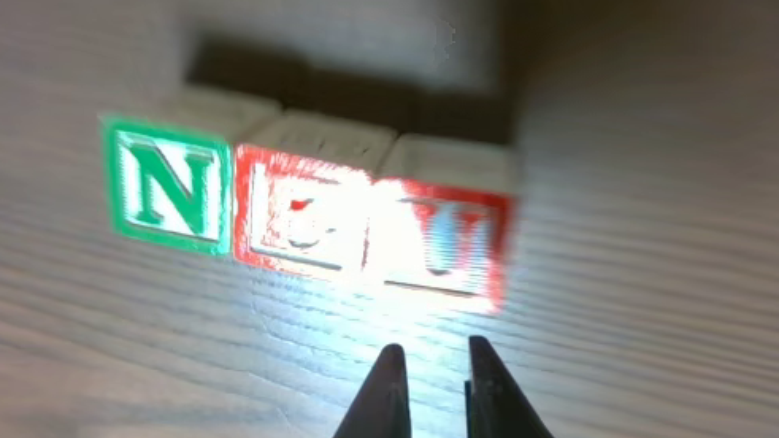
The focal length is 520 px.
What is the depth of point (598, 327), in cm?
15.1
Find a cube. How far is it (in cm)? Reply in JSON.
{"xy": [308, 161], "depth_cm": 10.9}
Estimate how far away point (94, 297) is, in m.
0.17
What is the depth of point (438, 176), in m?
0.11
